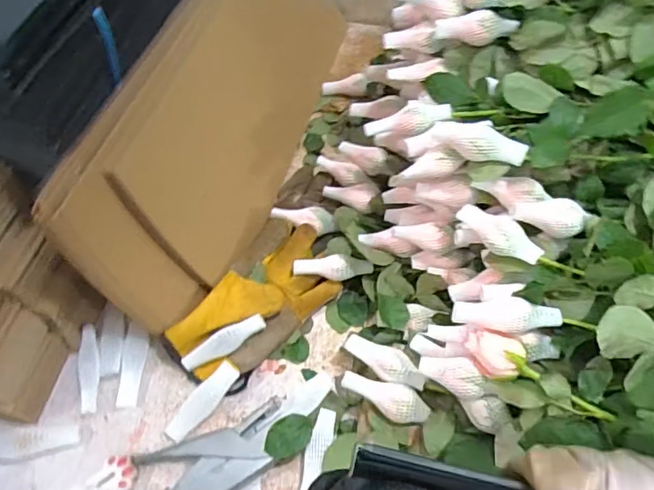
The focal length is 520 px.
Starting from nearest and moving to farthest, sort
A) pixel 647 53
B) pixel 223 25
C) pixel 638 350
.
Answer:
pixel 638 350 → pixel 647 53 → pixel 223 25

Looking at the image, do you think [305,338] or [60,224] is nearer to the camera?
[60,224]

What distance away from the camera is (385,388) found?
482mm

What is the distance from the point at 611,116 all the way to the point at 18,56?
44.5 cm

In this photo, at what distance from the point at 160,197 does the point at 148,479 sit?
27.2cm

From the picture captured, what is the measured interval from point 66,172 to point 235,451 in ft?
0.970

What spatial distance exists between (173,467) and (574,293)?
1.350 feet

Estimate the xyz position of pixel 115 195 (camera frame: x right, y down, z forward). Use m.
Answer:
(-0.189, -0.044, 0.457)

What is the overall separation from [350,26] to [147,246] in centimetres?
57.4

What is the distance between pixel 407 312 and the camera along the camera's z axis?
1.815ft

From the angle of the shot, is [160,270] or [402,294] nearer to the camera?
[160,270]

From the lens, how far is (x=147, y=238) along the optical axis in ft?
1.632

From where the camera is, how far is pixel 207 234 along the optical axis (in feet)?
1.899

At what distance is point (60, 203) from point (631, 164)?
50.3 centimetres

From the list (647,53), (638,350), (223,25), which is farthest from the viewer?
(223,25)

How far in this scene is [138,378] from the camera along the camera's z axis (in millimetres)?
552

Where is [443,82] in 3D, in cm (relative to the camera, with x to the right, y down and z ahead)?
(11.8, -16.5, 52.1)

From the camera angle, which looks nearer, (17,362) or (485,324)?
(485,324)

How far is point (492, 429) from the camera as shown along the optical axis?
43.7 centimetres

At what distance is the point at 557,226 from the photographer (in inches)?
18.04

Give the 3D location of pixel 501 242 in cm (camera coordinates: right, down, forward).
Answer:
(15.5, -0.2, 46.3)

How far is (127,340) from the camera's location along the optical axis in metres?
0.569

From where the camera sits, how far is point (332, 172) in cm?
65.7
